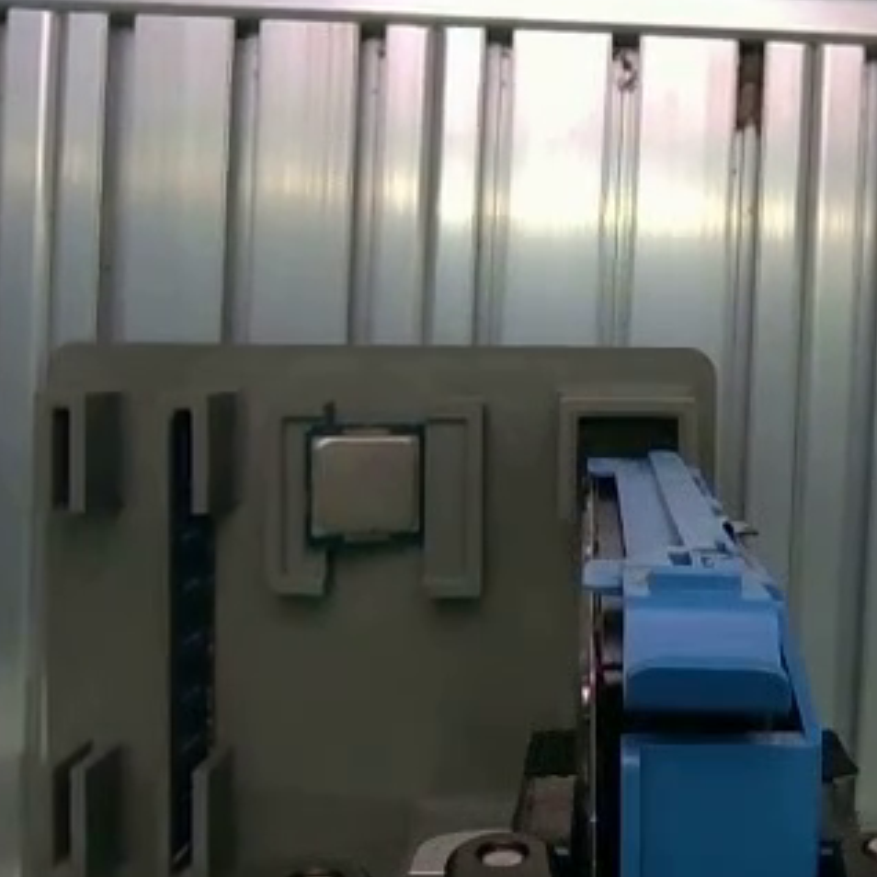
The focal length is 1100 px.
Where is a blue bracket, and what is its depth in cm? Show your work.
Location: (718, 801)
Opposite edges: (628, 728), (812, 713)
Apparent span = √((812 − 628)² + (728 − 713)²) = 185 px
Actual span ≈ 2.1 cm
Depth = focal length × actual span ÷ apparent span = 1100 × 2.1 ÷ 185 = 12.5 cm
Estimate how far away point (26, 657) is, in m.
0.35
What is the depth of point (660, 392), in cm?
32.7
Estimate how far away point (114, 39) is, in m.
0.35
